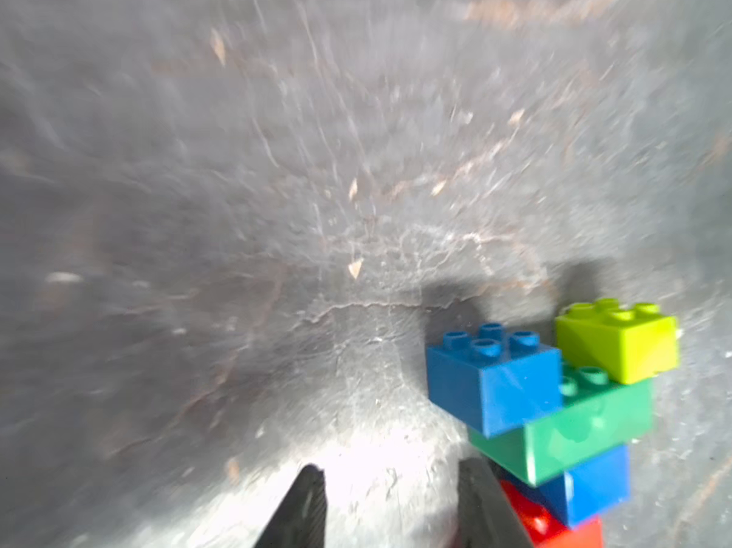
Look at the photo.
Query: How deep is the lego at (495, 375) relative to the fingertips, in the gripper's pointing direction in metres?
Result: Close to 0.033 m.
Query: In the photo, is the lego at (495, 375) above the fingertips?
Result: Yes.
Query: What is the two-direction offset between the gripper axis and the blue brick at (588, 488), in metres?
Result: Go 0.069 m to the right and 0.042 m down.
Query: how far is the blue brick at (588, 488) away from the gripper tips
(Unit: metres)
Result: 0.086 m from the fingertips.
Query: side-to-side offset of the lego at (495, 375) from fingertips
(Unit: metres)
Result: 0.033 m to the right, more or less.
